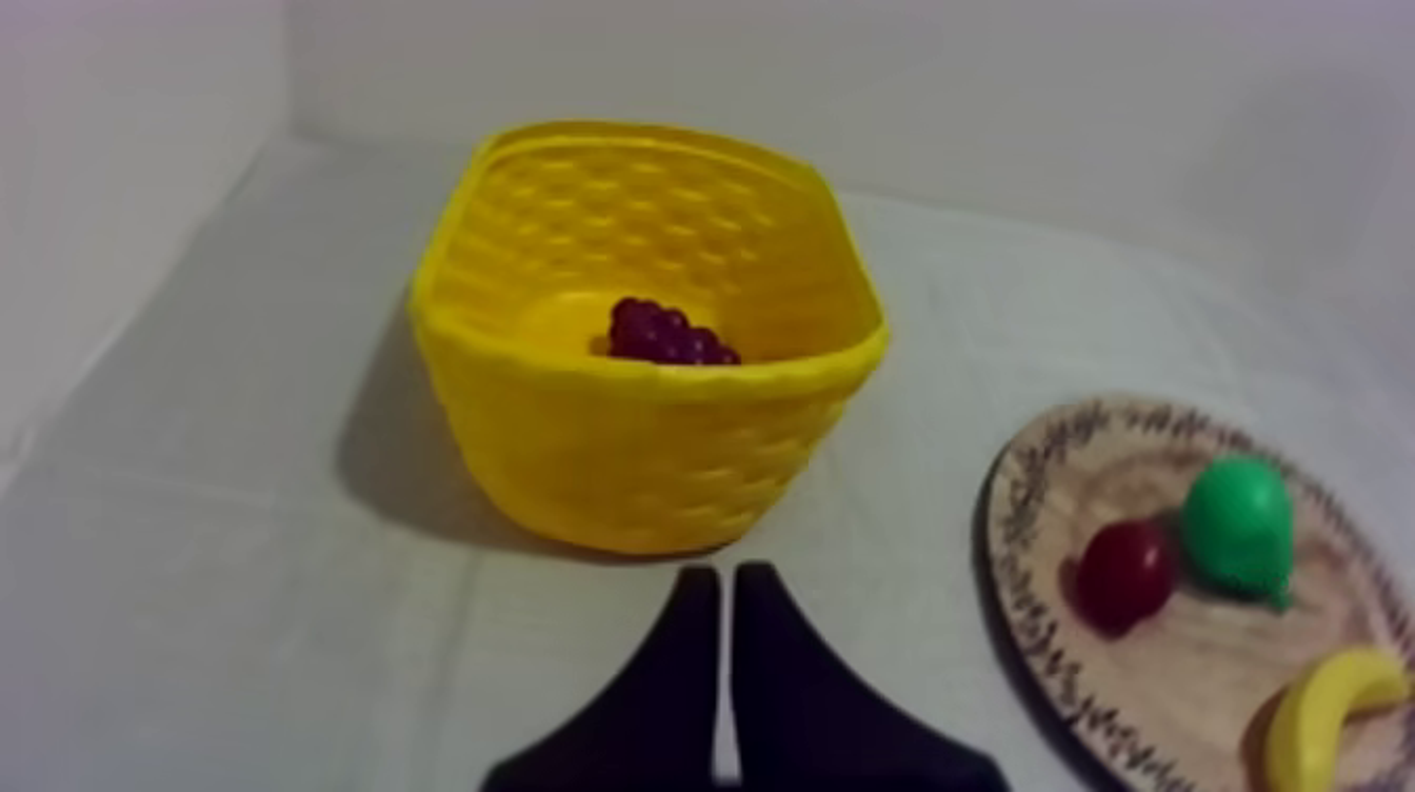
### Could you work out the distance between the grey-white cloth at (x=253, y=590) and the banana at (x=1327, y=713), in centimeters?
49.2

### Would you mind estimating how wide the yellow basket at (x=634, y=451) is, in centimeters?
17.3

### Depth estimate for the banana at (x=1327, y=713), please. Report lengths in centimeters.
28.1

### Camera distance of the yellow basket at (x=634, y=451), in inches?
11.7

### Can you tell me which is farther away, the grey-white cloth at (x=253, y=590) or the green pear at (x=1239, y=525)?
green pear

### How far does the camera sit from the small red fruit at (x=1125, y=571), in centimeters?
33.7

